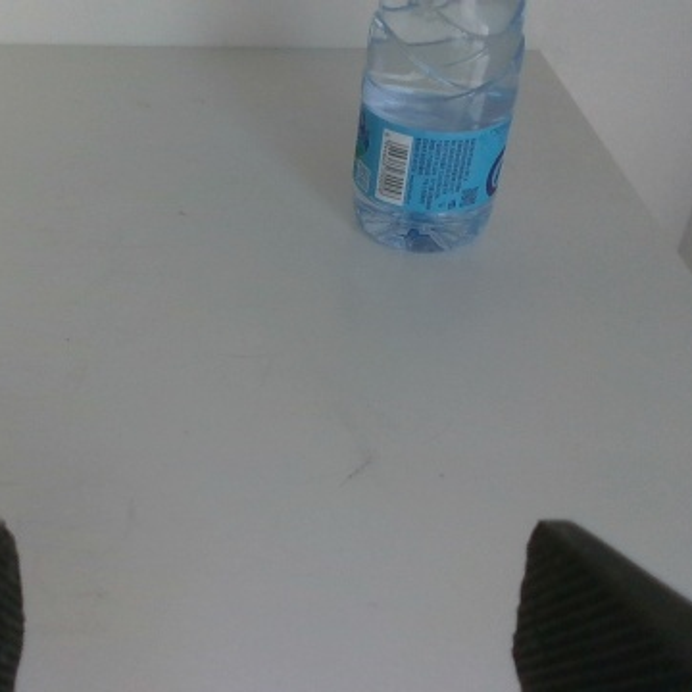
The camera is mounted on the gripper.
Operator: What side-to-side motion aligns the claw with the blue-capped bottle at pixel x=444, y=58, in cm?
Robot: My estimate is 7.7 centimeters to the right.
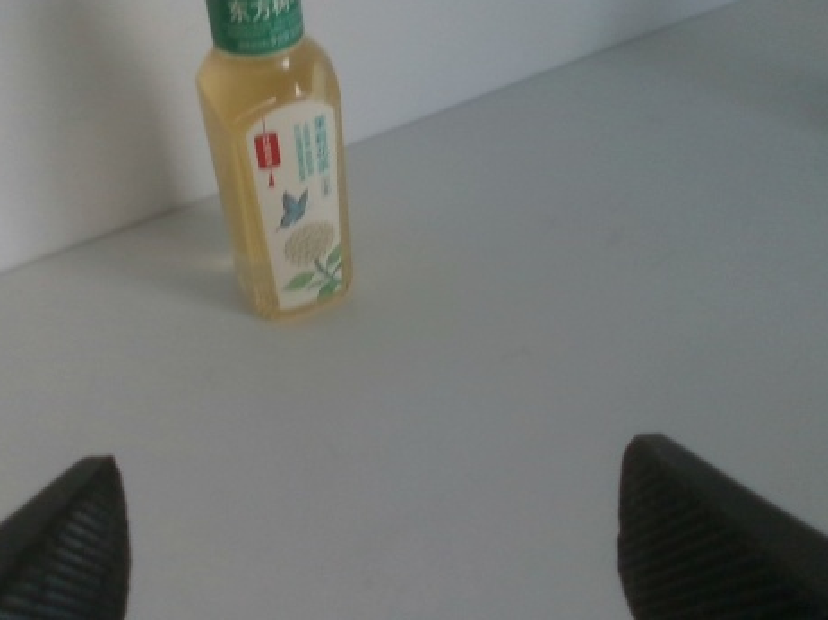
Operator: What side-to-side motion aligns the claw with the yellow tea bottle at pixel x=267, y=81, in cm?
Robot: My estimate is 4.1 centimeters to the left.
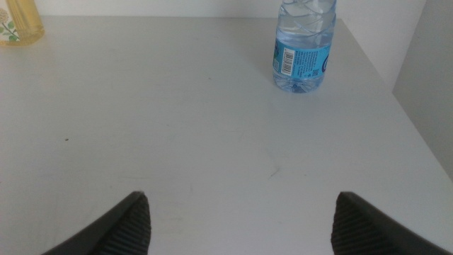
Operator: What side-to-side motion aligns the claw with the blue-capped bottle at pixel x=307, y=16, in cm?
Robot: My estimate is 7.8 centimeters to the right.
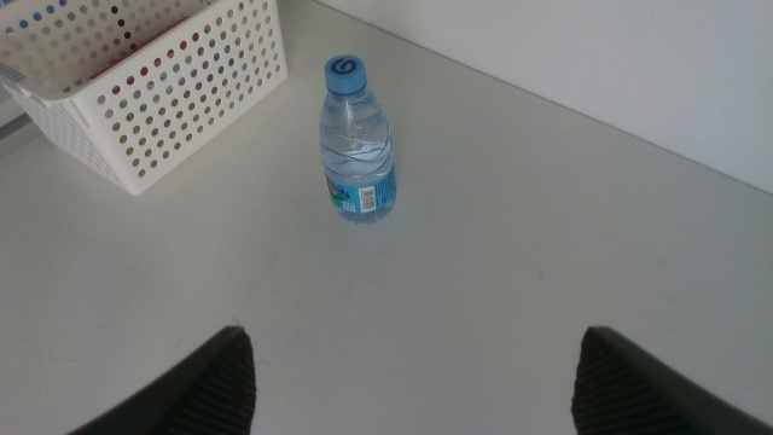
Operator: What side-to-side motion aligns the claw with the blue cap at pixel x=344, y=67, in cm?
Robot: My estimate is 3.9 centimeters to the left.
